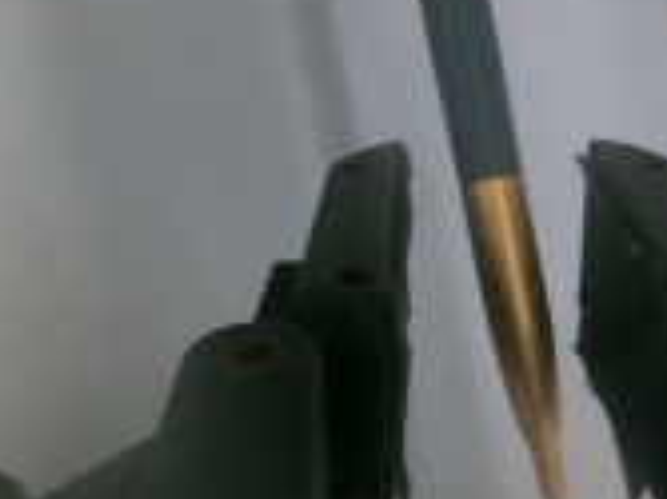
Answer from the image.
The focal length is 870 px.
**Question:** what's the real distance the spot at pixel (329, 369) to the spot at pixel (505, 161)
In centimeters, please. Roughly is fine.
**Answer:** ~3 cm

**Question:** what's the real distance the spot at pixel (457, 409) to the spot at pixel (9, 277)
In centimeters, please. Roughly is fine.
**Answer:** ~10 cm

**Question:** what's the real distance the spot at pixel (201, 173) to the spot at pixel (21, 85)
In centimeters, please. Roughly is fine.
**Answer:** ~5 cm

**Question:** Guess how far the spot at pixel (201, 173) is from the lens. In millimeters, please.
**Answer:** ~199 mm

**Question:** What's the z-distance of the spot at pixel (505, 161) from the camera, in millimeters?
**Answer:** ~89 mm

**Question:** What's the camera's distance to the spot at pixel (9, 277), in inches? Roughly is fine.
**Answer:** ~8 in

